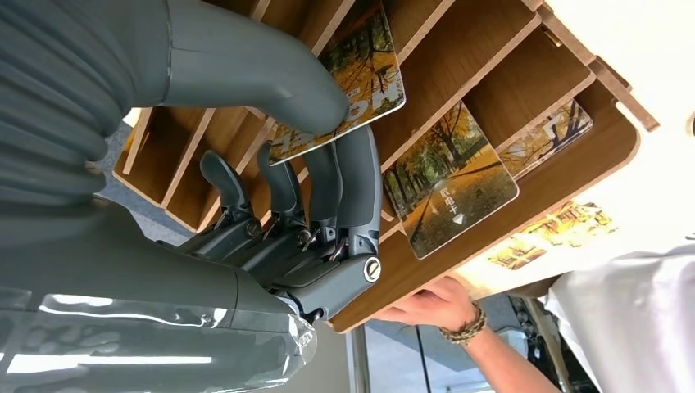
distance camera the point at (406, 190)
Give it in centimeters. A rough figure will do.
21 cm
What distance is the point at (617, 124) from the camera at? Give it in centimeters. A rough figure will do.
16 cm
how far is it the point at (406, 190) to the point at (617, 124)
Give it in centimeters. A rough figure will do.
10 cm
